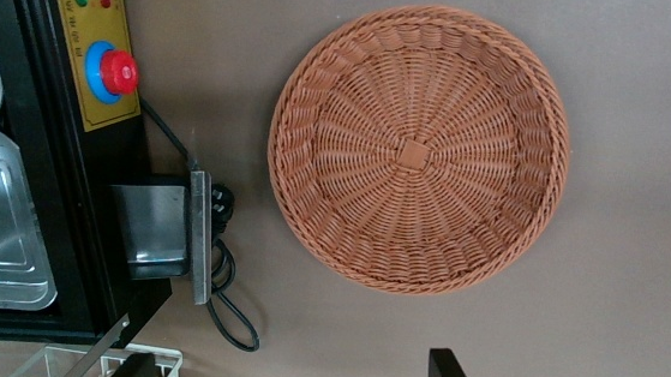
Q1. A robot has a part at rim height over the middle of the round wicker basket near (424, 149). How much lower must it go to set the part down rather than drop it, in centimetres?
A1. 4.4

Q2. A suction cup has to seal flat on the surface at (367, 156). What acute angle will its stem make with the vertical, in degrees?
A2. 1

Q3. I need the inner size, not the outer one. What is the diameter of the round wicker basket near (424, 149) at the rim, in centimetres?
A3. 27.5

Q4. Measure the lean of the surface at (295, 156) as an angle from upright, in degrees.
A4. 36

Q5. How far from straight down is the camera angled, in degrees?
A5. 21

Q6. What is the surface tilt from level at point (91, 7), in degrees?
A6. 89

